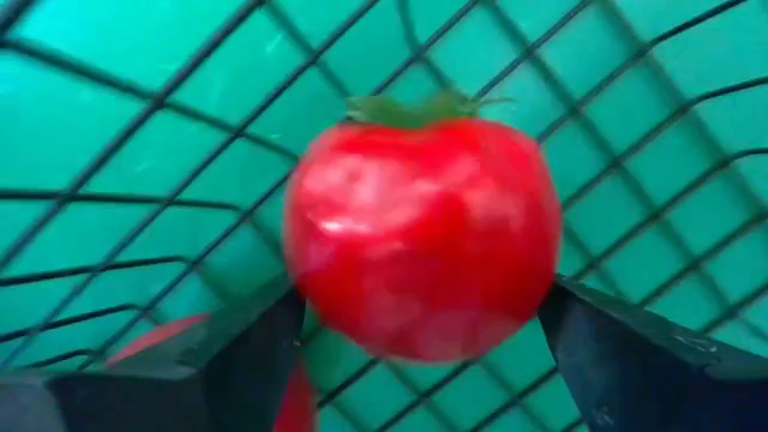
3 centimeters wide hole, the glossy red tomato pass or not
No.
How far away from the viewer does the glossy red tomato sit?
7.5 centimeters.
